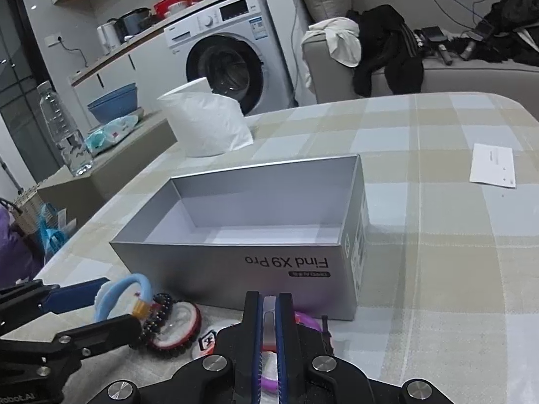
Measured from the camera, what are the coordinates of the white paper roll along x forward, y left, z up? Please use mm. (472, 97, 158)
